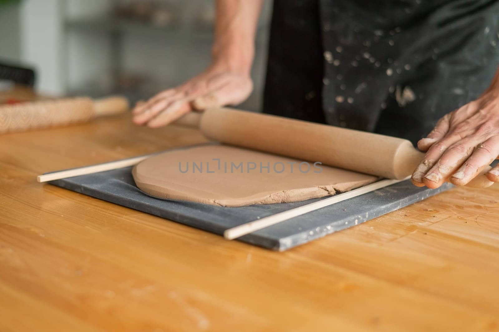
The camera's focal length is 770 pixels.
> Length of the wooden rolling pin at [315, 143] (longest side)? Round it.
0.42 m
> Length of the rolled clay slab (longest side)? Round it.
0.29 m
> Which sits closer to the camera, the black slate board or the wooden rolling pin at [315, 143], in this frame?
the black slate board
